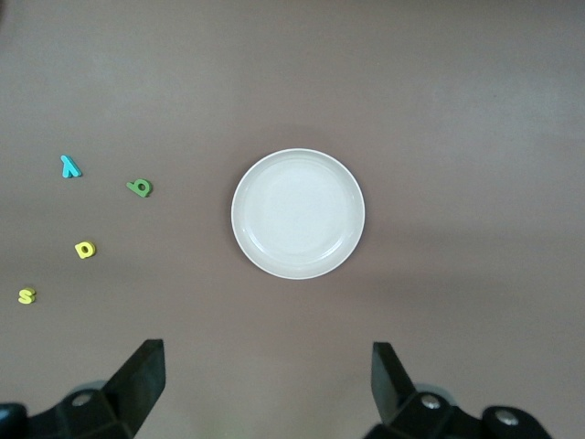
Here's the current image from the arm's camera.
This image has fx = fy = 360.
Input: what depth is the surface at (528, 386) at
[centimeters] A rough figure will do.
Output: Around 61 cm.
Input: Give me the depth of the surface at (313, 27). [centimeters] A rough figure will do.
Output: Around 50 cm.
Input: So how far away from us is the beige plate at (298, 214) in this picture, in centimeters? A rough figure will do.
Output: Around 54 cm.
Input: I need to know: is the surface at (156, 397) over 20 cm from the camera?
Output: No.
